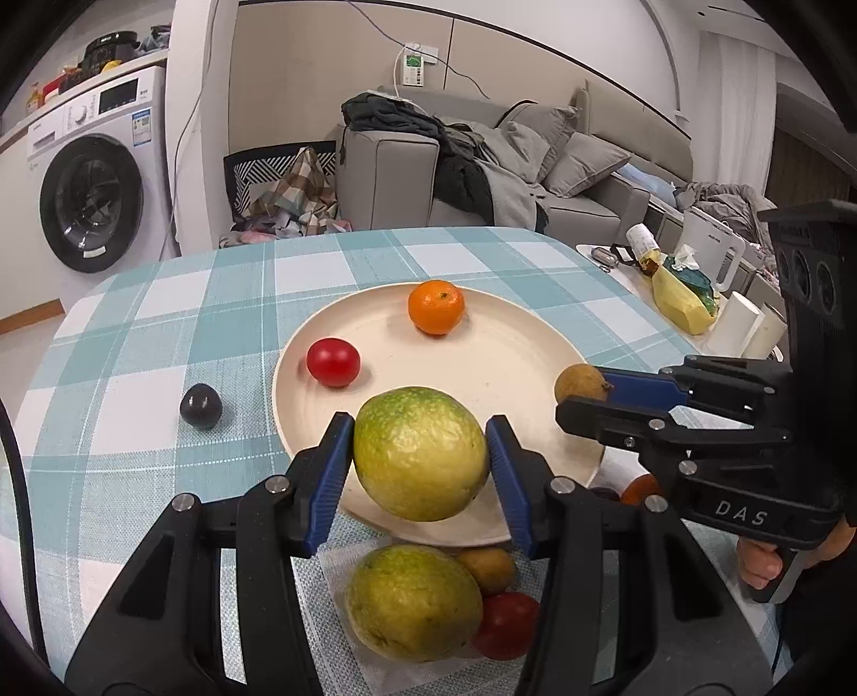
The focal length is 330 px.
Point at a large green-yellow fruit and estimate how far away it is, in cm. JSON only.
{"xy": [421, 453], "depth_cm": 8.8}
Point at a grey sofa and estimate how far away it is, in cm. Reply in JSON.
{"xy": [389, 183], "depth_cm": 95.8}
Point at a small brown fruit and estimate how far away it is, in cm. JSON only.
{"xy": [488, 570], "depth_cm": 12.1}
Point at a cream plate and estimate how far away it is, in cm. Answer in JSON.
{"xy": [515, 375], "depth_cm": 24.3}
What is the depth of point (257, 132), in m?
1.260
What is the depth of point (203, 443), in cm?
17.5
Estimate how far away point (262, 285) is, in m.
0.326
